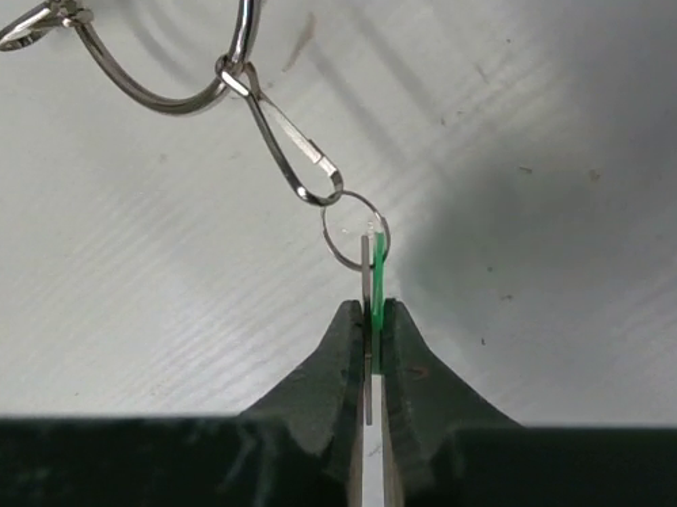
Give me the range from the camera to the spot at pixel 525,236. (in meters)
The depth is 0.153m.
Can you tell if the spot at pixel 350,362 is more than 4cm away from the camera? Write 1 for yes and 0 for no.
1
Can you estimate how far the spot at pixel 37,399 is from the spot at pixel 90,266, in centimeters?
It's about 7.2cm.
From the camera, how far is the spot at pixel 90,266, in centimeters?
I'd estimate 21.4cm.
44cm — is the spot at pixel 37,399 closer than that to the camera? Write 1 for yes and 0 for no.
1
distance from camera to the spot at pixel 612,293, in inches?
About 5.9in.
